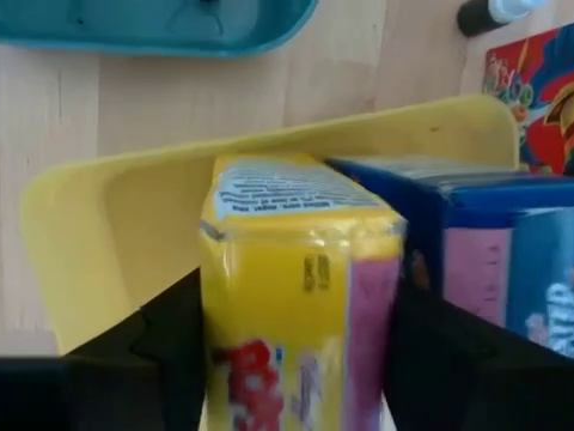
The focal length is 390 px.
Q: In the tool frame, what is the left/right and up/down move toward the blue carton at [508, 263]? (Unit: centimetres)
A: right: 4.5; up: 1.6
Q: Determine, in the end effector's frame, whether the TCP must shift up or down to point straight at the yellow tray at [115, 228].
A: down
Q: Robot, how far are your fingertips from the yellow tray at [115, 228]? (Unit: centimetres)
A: 12.7
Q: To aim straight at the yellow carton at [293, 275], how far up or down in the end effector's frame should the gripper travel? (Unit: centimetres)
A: up: 2.0
